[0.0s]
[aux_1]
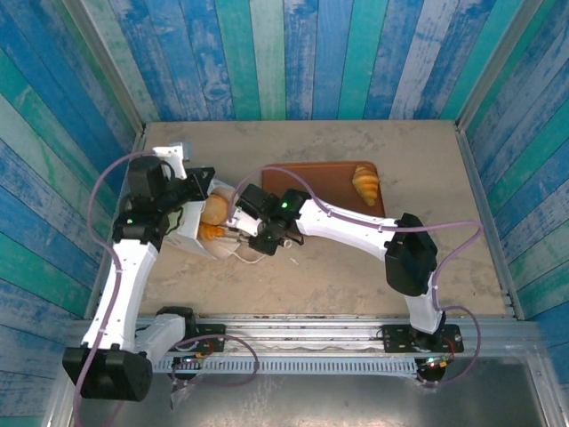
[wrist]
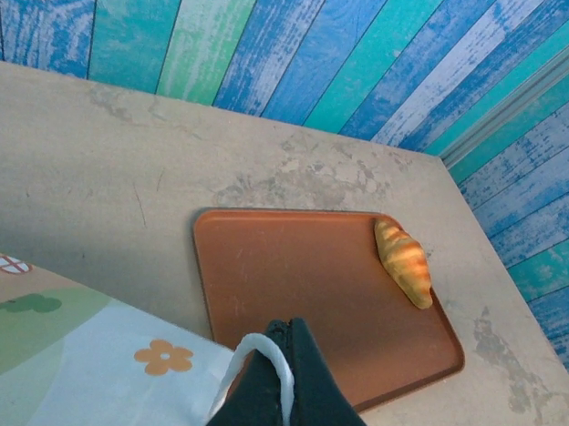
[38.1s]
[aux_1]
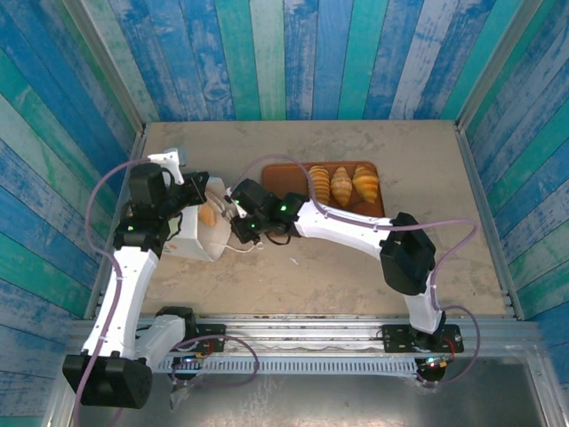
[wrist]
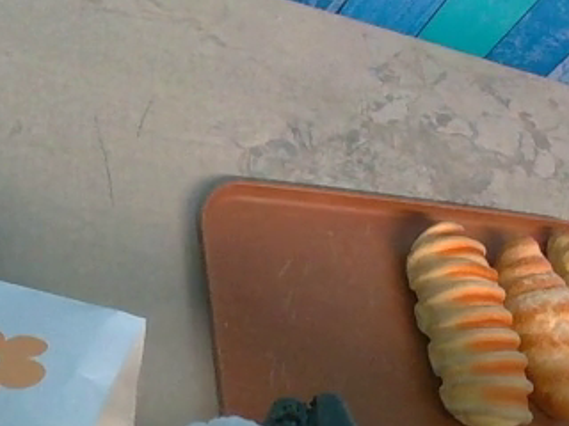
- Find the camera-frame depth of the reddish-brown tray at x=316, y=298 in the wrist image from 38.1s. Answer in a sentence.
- The reddish-brown tray at x=316, y=298 in the wrist image from 38.1s has a depth from the camera of 0.449 m.
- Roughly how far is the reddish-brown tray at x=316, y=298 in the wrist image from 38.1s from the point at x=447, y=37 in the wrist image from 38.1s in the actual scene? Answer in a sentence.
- As the crow flies, the reddish-brown tray at x=316, y=298 in the wrist image from 38.1s to the point at x=447, y=37 in the wrist image from 38.1s is 0.384 m.
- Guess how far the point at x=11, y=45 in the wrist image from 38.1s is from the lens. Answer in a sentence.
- The point at x=11, y=45 in the wrist image from 38.1s sits 0.445 m from the camera.
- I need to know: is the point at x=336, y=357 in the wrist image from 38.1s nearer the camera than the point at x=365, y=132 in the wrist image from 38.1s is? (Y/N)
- Y.
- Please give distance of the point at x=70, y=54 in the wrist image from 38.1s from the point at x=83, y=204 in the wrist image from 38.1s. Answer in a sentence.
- The direct distance between the point at x=70, y=54 in the wrist image from 38.1s and the point at x=83, y=204 in the wrist image from 38.1s works out to 0.118 m.
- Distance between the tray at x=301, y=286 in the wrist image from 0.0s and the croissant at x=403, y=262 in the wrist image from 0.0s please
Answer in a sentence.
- The distance from the tray at x=301, y=286 in the wrist image from 0.0s to the croissant at x=403, y=262 in the wrist image from 0.0s is 0.175 m.
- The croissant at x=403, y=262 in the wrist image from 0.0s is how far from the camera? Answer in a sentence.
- Judging by eye, the croissant at x=403, y=262 in the wrist image from 0.0s is 0.536 m from the camera.
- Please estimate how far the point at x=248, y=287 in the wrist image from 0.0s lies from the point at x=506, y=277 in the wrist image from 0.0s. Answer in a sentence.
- Taking depth into account, the point at x=248, y=287 in the wrist image from 0.0s and the point at x=506, y=277 in the wrist image from 0.0s are 0.600 m apart.
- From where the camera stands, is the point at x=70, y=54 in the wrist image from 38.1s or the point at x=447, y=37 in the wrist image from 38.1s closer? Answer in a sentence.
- In the comparison between the point at x=70, y=54 in the wrist image from 38.1s and the point at x=447, y=37 in the wrist image from 38.1s, the closer to the camera is the point at x=70, y=54 in the wrist image from 38.1s.
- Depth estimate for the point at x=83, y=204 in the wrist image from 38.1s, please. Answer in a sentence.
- Relative to the camera, the point at x=83, y=204 in the wrist image from 38.1s sits at a depth of 0.410 m.
